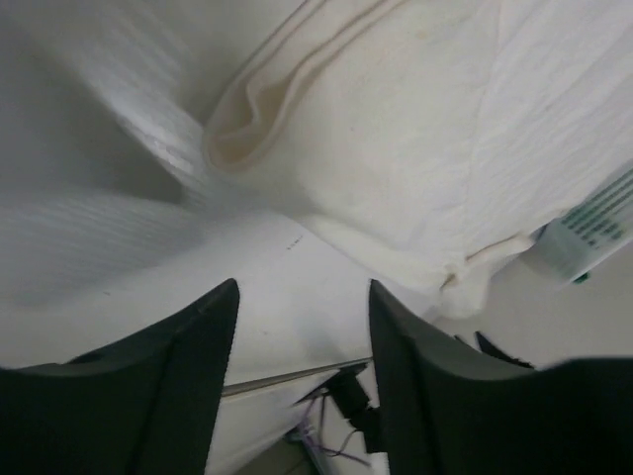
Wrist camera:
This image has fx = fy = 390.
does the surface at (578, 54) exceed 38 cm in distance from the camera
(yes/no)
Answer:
No
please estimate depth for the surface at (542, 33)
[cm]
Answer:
~18.1 cm
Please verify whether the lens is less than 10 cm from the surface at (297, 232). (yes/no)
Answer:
No
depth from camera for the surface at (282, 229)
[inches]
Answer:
~7.4 in
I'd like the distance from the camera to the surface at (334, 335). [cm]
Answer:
~43.7 cm
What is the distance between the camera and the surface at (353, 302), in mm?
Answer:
~371 mm
